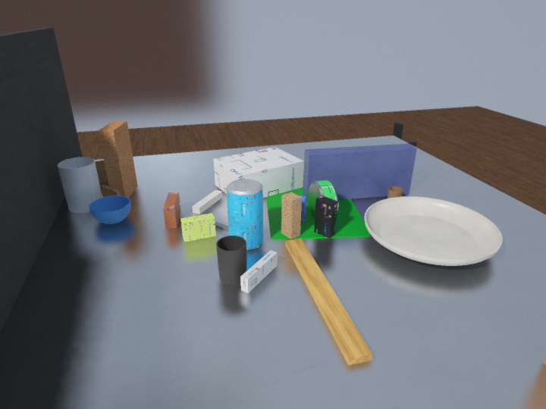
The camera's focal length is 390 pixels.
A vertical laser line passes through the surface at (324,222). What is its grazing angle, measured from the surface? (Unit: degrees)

0

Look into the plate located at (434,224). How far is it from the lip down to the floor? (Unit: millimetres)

29

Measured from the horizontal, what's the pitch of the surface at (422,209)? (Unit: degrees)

30

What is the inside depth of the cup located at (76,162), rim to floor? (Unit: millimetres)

100

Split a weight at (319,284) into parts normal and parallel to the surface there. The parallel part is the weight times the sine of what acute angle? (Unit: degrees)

0

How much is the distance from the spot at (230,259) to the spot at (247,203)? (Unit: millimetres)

114

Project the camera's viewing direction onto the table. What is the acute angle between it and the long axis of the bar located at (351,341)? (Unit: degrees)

14

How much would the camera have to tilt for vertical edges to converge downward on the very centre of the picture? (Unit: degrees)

64

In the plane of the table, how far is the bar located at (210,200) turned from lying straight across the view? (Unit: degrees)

66

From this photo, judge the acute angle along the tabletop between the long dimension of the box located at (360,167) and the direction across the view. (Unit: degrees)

10

